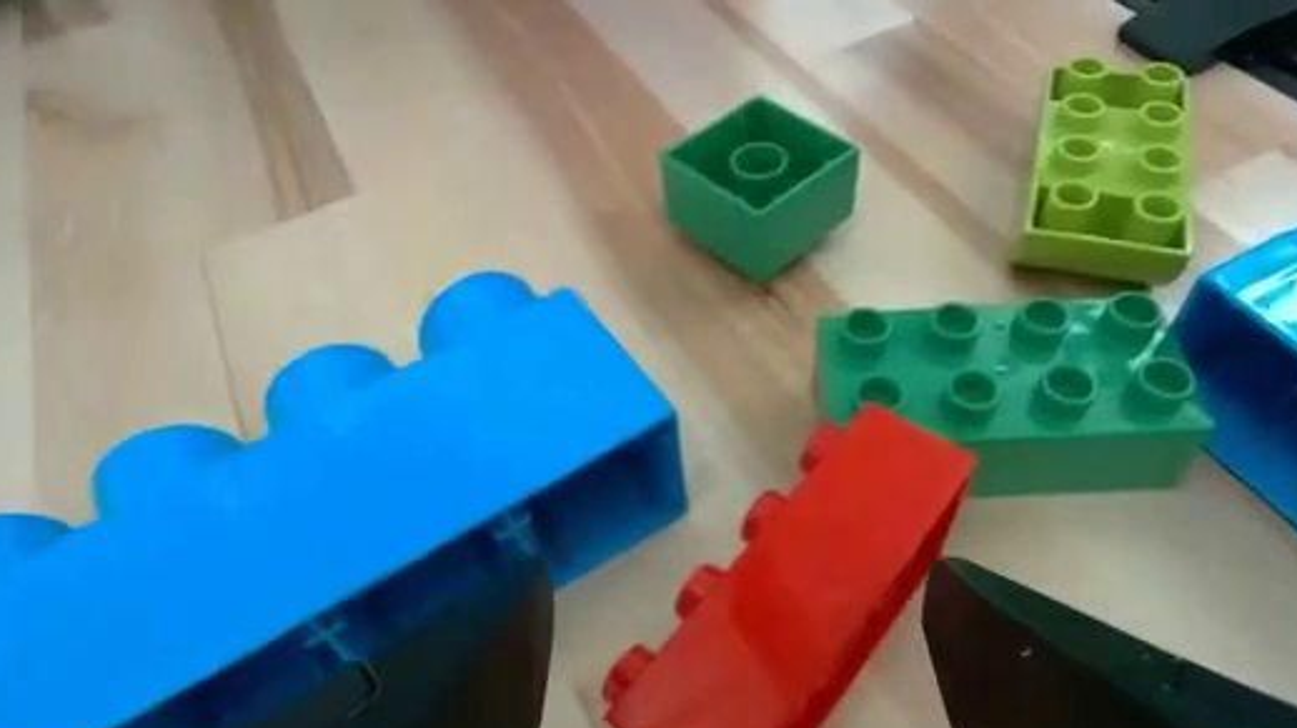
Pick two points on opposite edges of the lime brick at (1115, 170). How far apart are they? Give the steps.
Actual span ≈ 3.2 cm
Endpoints: (1033, 165), (1190, 176)
Span in pixels = √((1190 − 1033)² + (176 − 165)²) = 157 px
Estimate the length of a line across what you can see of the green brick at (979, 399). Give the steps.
Actual span ≈ 6.4 cm
Endpoints: (818, 409), (1196, 387)
Span in pixels = √((1196 − 818)² + (409 − 387)²) = 379 px
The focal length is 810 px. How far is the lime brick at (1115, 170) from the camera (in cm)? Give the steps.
Distance = focal length × actual span / span in pixels = 810 × 3.2 / 157 = 16.5 cm
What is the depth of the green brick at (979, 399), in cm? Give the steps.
Distance = focal length × actual span / span in pixels = 810 × 6.4 / 379 = 13.7 cm
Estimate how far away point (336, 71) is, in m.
0.261
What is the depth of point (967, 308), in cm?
14.8
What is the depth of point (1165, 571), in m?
0.142
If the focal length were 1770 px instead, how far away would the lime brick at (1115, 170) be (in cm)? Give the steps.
Distance = focal length × actual span / span in pixels = 1770 × 3.2 / 157 = 36.1 cm
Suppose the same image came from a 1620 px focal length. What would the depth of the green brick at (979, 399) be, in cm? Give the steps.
Distance = focal length × actual span / span in pixels = 1620 × 6.4 / 379 = 27.4 cm
